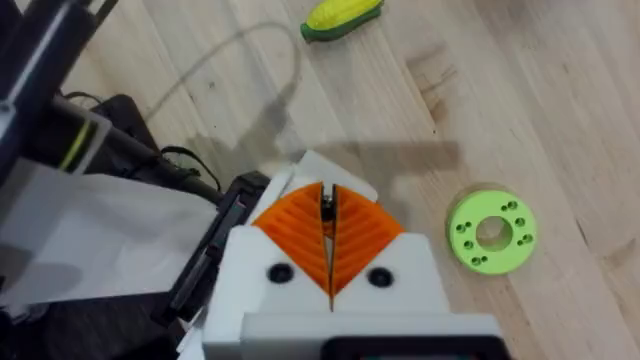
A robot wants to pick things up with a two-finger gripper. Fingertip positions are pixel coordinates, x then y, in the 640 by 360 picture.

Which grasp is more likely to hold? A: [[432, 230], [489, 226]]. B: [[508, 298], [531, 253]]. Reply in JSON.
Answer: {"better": "A", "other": "slips"}

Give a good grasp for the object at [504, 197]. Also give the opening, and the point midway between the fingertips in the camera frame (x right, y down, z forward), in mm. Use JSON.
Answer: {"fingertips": [[461, 272], [487, 229]], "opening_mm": 55, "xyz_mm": [164, 84, 399]}

